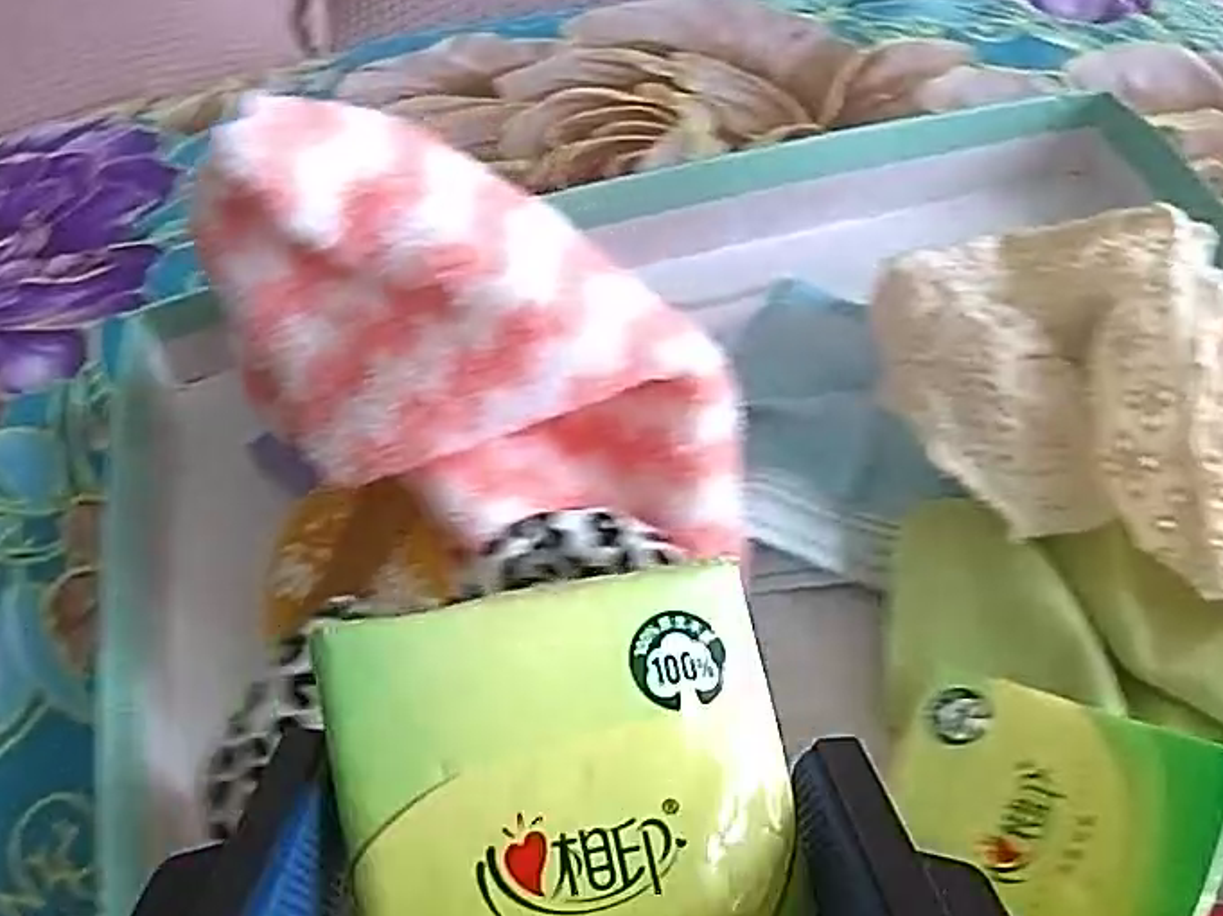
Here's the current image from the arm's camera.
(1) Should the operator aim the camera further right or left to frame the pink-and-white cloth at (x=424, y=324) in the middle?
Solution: left
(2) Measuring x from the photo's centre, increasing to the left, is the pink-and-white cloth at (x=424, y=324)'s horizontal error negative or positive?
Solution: positive
